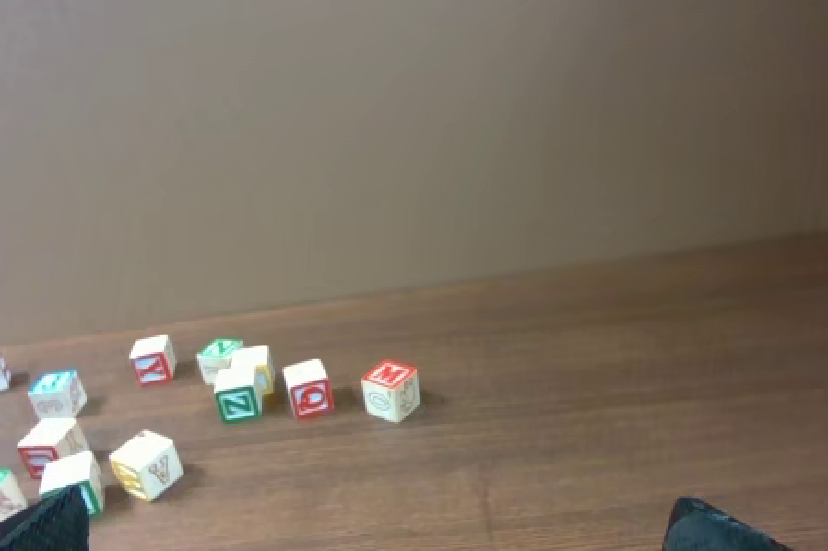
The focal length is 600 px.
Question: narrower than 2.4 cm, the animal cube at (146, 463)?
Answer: No.

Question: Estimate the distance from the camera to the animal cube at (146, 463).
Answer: 38.1 cm.

